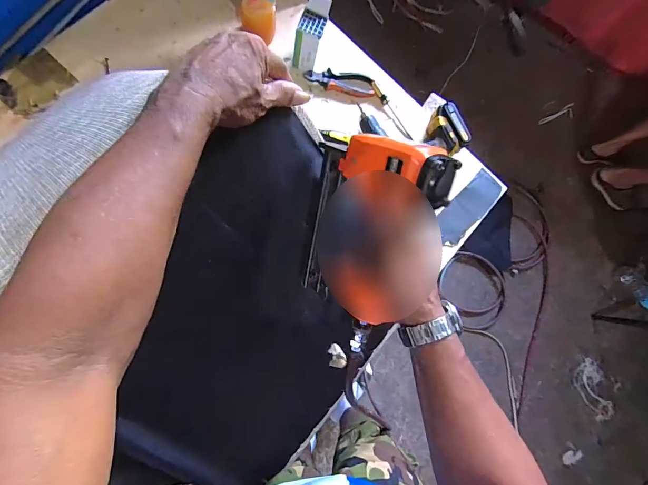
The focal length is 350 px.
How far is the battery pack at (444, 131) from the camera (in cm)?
83.3
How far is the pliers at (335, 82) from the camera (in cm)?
82.4
